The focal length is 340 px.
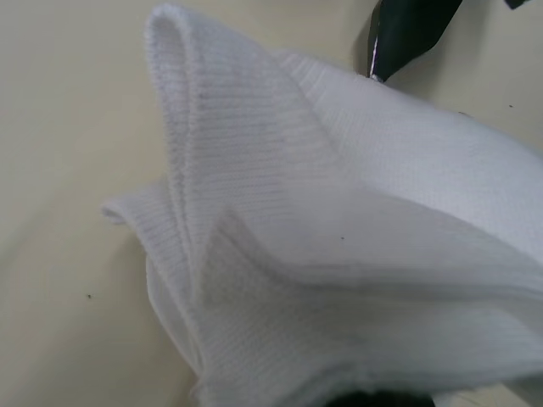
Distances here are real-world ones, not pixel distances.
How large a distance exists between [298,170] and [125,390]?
0.259ft

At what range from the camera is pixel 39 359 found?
86 millimetres

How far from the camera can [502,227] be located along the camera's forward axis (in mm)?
111

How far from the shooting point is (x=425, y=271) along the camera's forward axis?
0.310 feet

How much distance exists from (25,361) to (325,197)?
0.310 ft

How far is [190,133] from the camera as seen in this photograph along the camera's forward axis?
0.102 meters

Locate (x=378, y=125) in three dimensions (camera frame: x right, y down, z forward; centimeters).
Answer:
(4.0, -2.9, 12.9)

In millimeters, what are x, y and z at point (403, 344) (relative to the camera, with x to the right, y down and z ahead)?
(32, 35, 82)

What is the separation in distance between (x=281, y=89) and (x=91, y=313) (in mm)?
91

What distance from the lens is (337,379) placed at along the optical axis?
7.3cm

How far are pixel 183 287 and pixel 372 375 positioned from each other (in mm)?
52

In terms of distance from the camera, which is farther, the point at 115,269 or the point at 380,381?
the point at 115,269

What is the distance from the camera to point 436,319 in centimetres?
8.7

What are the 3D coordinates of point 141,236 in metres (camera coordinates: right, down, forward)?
(-0.039, 0.010, 0.099)

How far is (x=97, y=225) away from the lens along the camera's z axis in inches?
4.14

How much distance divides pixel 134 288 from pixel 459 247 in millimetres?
97

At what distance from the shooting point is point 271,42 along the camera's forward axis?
0.491 ft

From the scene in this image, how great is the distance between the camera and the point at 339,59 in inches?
5.67
